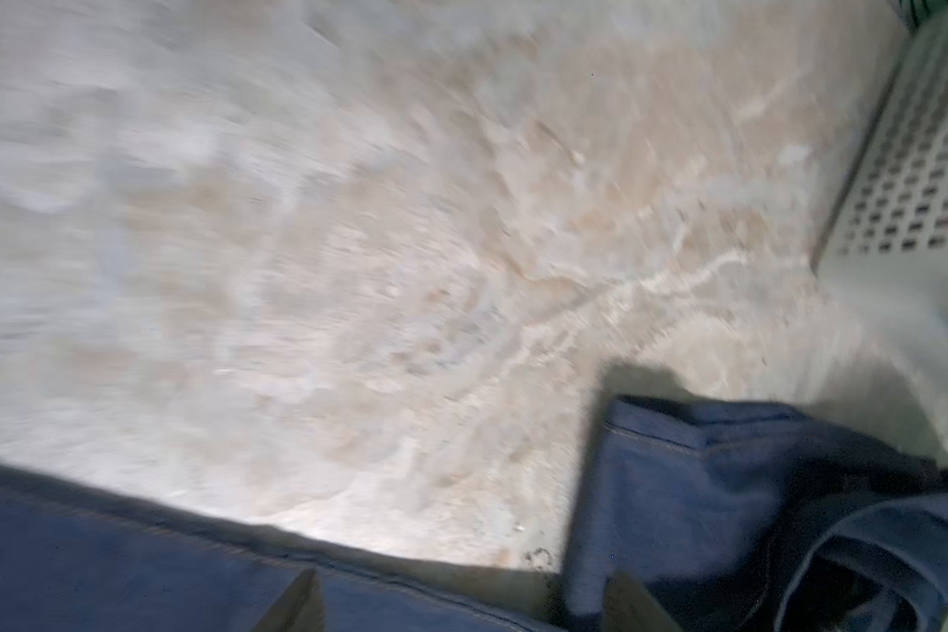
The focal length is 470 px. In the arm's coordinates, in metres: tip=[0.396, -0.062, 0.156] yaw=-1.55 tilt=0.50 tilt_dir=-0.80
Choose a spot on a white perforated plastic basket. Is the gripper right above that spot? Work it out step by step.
White perforated plastic basket: pixel (910, 259)
Where the gripper would land: (356, 390)
Error right in the picture ≈ 0.297 m
Error up in the picture ≈ 0.056 m
Picture right, in the arm's axes = (cos(yaw), sin(yaw)) = (cos(-1.55), sin(-1.55)) = (0.021, -1.000)
Picture up, in the arm's axes = (-sin(yaw), cos(yaw)) = (1.000, 0.021)
Move = error right * picture right + error up * picture up = 0.297 * (0.021, -1.000) + 0.056 * (1.000, 0.021) = (0.062, -0.296) m
New position = tip + move = (0.396, -0.062) + (0.062, -0.296) = (0.458, -0.358) m
Length of the move = sqrt(0.062^2 + (-0.296)^2) = 0.302 m
Lined up (within 0.02 m)? 0.302 >= 0.02, so no
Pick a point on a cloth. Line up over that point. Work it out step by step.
Cloth: pixel (11, 598)
Where the gripper would land: (356, 390)
Error right in the picture ≈ -0.138 m
Error up in the picture ≈ -0.065 m
Picture right, in the arm's axes = (cos(yaw), sin(yaw)) = (cos(-1.55), sin(-1.55)) = (0.021, -1.000)
Picture up, in the arm's axes = (-sin(yaw), cos(yaw)) = (1.000, 0.021)
Move = error right * picture right + error up * picture up = -0.138 * (0.021, -1.000) + (-0.065) * (1.000, 0.021) = (-0.068, 0.137) m
New position = tip + move = (0.396, -0.062) + (-0.068, 0.137) = (0.328, 0.075) m
Length of the move = sqrt((-0.068)^2 + 0.137^2) = 0.153 m
Already lined up (within 0.02 m)? 0.153 >= 0.02, so no
